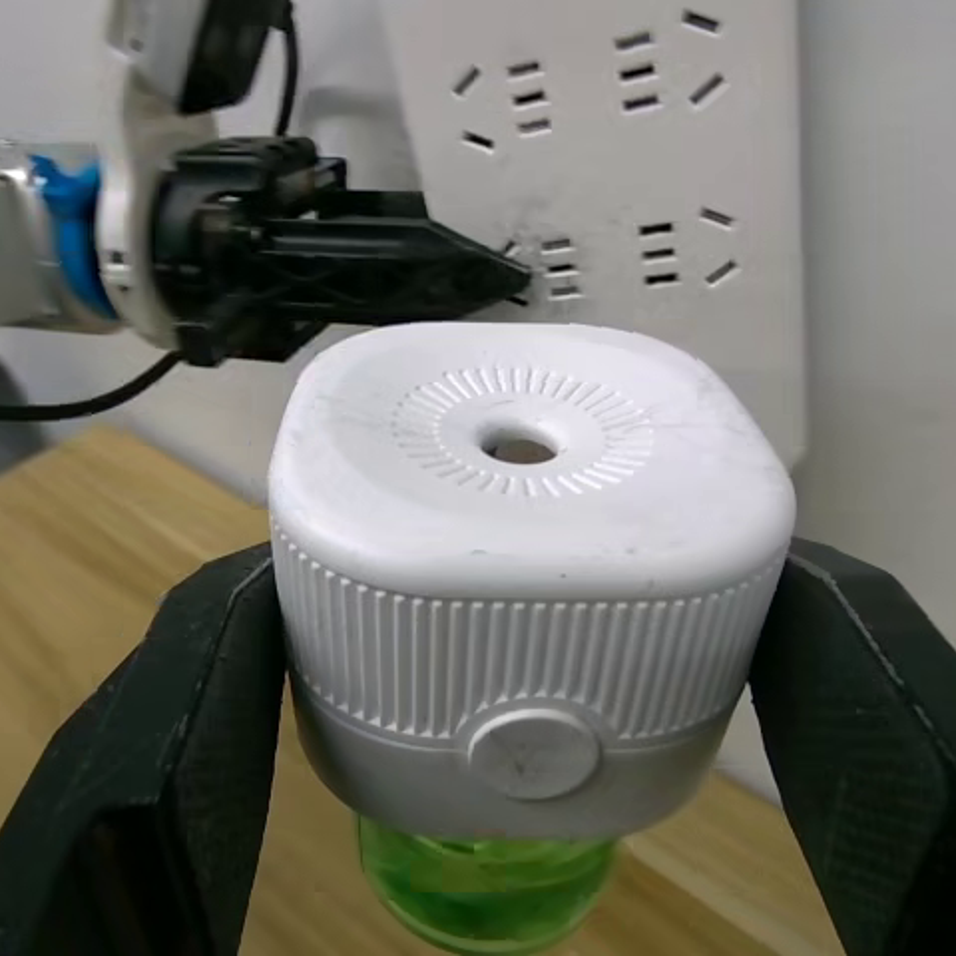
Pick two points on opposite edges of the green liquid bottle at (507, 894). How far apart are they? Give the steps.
True size ≈ 3.2 cm
Edge pixels: (371, 881), (595, 903)
Size in the image = √((595 − 371)² + (903 − 881)²) = 225 px
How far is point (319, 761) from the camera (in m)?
0.090
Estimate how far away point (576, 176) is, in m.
0.196
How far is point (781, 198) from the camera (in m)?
0.182
